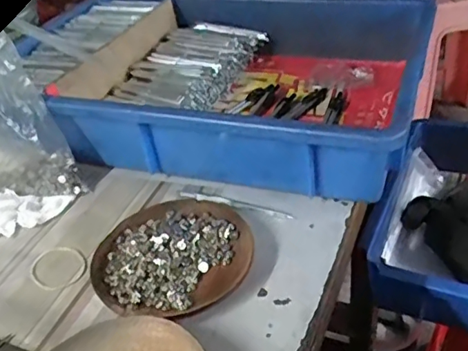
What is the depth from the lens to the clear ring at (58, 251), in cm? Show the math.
Edges: (30, 268), (87, 268)
Real span parallel to the image plane ≈ 4.4 cm
Span in pixels = 87 − 30 = 57 px
Focal length ≈ 520 px
Depth = focal length × real span ÷ span in pixels = 520 × 4.4 ÷ 57 = 40.1 cm
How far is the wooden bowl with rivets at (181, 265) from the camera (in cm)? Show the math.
Edges: (92, 258), (252, 258)
Real span parallel to the image plane ≈ 11.9 cm
Span in pixels = 252 − 92 = 160 px
Depth = focal length × real span ÷ span in pixels = 520 × 11.9 ÷ 160 = 38.7 cm
